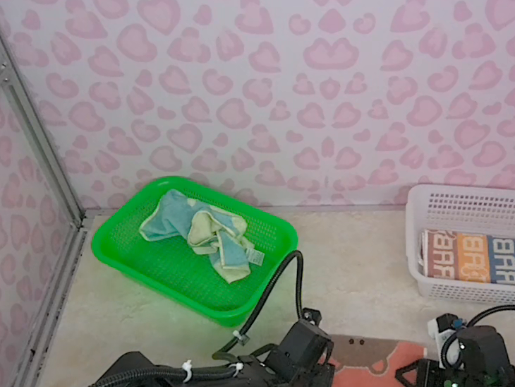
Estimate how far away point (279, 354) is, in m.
0.75
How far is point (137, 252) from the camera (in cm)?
113.5
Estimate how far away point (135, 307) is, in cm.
106.7
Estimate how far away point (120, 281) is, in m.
1.11
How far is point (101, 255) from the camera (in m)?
1.03
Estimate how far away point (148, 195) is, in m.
1.15
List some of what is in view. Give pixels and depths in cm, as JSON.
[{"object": "orange blue patterned towel", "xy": [459, 256], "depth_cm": 109.4}, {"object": "green plastic basket", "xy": [207, 246], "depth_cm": 111.8}, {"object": "white plastic basket", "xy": [503, 245], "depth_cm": 110.1}]
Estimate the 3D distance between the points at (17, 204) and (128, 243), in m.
0.22
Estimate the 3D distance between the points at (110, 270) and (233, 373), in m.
0.50
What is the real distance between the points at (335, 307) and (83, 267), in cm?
55.3
